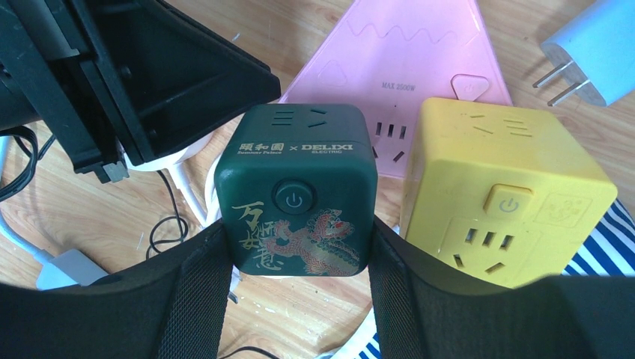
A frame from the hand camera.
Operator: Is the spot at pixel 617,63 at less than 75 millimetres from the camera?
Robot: no
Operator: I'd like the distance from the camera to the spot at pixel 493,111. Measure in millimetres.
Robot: approx. 137 millimetres
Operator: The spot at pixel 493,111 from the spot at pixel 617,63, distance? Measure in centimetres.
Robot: approx. 6.4 centimetres
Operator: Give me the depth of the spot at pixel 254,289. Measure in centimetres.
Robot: approx. 27.6 centimetres
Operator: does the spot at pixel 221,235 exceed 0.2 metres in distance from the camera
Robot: no
